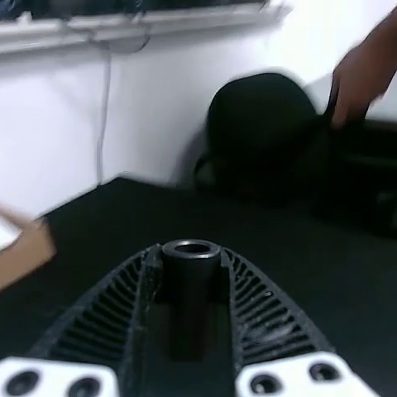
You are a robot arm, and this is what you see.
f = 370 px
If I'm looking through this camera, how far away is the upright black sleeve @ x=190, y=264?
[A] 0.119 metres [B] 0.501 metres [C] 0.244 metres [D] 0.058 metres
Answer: [A]
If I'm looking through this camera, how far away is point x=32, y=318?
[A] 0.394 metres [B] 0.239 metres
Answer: [A]
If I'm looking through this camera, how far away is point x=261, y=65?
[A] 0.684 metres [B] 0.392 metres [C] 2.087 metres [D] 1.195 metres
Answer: [D]
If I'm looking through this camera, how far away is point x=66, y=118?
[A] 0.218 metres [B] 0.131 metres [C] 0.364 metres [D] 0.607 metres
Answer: [D]
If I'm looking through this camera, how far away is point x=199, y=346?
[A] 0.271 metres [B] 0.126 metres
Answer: [B]
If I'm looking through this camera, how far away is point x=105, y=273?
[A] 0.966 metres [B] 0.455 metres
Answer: [B]
